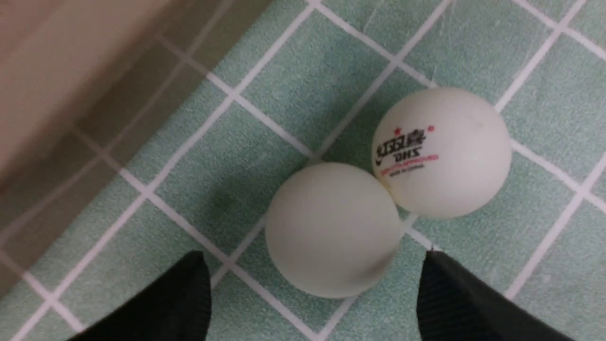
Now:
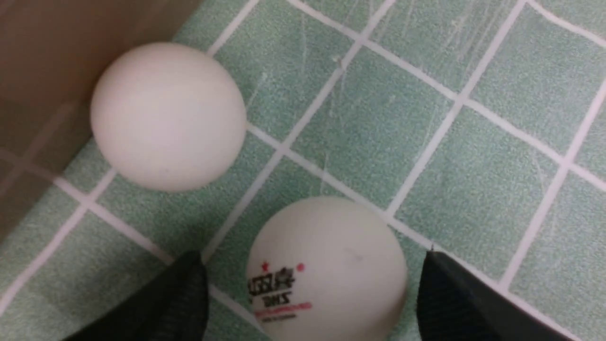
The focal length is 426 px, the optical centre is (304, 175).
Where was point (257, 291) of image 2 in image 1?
[388, 151]
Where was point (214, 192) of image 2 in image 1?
[336, 93]
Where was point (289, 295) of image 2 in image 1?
[419, 150]
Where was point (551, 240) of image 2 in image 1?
out of view
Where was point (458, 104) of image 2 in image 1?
[556, 32]
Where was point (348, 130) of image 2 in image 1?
[454, 48]
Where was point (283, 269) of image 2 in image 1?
[415, 130]
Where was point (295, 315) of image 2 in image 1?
[423, 165]
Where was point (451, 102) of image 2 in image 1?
[551, 30]
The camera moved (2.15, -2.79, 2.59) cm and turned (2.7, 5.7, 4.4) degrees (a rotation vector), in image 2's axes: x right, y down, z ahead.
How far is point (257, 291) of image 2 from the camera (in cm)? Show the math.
Match in image 1: (388, 151)
Lens distortion: small
Without the rotation = (388, 151) rotated by (-2.7, -5.7, -4.4) degrees = (343, 167)
Disparity in y = 167 - 291 = -124 px
Pixels from centre = 167 - 175 = -8 px
Depth = (focal length × move down - pixels from centre × move ahead) / disparity = (426 × (-2.79) - (-8) × 2.59) / (-124) = (-1188.54 - (-20.72)) / (-124) = -1167.82 / (-124) = 9.4 cm
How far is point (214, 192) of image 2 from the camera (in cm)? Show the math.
Match in image 1: (336, 93)
Lens distortion: small
Without the rotation = (336, 93) rotated by (-2.7, -5.7, -4.4) degrees = (288, 113)
Disparity in y = 113 - 192 = -79 px
Pixels from centre = 113 - 175 = -62 px
Depth = (focal length × move down - pixels from centre × move ahead) / disparity = (426 × (-2.79) - (-62) × 2.59) / (-79) = (-1188.54 - (-160.58)) / (-79) = -1027.96 / (-79) = 13.0 cm
